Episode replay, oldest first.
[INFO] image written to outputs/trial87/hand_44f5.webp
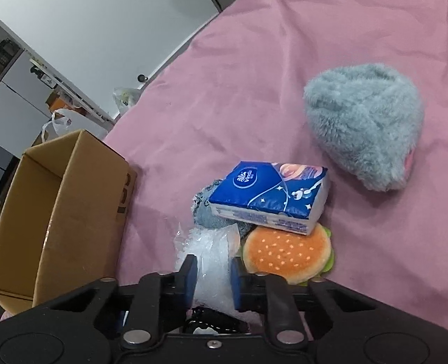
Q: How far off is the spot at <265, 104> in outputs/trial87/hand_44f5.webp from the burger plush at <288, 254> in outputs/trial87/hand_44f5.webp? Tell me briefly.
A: Estimated: 15.9 centimetres.
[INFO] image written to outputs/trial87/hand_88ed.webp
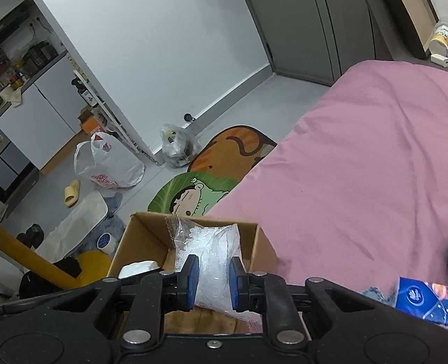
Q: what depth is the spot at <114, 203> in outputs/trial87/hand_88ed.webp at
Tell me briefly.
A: 128.3 centimetres or so.
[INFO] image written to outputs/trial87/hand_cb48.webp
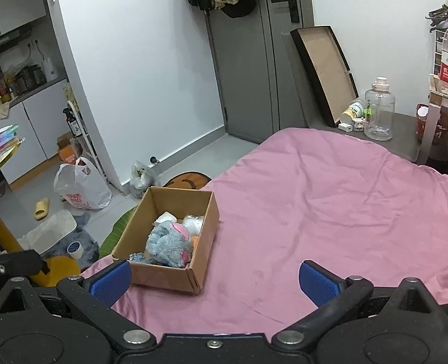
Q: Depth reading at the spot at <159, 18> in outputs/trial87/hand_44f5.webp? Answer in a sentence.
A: That's 117.3 centimetres.
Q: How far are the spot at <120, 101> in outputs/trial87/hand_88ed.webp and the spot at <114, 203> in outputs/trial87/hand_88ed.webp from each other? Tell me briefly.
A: Just about 52.5 centimetres.
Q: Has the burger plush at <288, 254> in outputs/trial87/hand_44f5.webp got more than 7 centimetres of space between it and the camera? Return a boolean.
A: true
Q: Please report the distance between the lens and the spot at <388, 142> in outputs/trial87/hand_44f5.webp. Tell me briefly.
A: Estimated at 11.9 centimetres.
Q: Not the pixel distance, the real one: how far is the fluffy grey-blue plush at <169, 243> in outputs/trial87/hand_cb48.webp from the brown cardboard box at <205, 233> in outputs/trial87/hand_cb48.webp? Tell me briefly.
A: approx 7.0 centimetres
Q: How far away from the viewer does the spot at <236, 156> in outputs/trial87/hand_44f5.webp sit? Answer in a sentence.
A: It's about 24.1 centimetres away.
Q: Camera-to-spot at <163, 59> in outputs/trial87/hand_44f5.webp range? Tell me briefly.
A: 131.2 centimetres or so.
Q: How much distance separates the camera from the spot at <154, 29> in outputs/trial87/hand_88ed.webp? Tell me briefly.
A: 103.1 centimetres, roughly.
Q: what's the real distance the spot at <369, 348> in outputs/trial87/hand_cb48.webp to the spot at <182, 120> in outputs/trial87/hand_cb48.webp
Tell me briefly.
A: About 176.0 centimetres.
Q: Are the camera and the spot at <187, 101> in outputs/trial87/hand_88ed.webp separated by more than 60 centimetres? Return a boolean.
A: true
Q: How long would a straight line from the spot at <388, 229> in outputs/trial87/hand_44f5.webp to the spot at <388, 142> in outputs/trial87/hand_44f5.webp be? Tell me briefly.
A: Somewhere around 6.0 centimetres.
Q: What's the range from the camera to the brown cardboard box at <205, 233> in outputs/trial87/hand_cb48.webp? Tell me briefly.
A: 48.1 centimetres.
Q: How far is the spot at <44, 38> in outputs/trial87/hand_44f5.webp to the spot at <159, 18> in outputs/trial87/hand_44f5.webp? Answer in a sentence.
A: They're about 61.5 centimetres apart.
